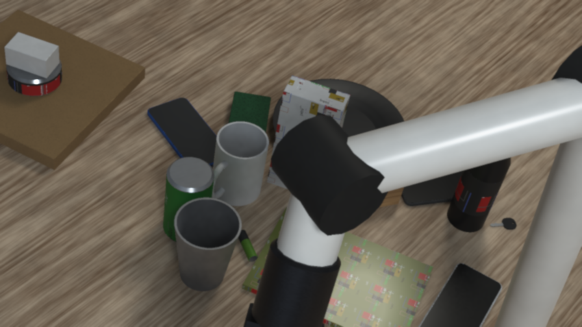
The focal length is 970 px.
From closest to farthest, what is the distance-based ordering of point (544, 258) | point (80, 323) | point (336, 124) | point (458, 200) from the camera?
point (336, 124)
point (544, 258)
point (80, 323)
point (458, 200)

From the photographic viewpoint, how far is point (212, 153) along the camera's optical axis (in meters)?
1.526

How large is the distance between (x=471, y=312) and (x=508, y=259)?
131 mm

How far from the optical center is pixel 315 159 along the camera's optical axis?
754 millimetres

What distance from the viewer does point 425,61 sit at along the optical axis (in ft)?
5.800

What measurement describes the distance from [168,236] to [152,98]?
11.67 inches

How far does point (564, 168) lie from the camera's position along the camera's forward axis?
32.51 inches

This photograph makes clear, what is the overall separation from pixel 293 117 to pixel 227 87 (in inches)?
10.94

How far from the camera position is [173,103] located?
1.590 metres

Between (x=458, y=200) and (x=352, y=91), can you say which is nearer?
(x=458, y=200)

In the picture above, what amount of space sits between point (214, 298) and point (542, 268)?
0.552 m

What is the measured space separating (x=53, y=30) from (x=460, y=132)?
1.059m

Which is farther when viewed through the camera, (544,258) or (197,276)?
(197,276)

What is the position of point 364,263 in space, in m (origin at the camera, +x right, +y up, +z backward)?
(0.108, -0.146, -1.418)

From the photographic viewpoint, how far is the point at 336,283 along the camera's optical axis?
4.546 feet

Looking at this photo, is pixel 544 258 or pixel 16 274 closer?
pixel 544 258

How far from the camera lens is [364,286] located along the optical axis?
1389mm

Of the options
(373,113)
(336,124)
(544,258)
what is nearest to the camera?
(336,124)

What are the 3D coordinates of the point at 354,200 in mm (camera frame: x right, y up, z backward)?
(50, -29, -757)

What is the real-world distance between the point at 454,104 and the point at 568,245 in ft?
2.698

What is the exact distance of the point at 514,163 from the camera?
161.8 centimetres

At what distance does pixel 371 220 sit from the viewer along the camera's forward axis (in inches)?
58.60

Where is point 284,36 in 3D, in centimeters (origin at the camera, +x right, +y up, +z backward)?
(-1.1, 23.2, -176.1)
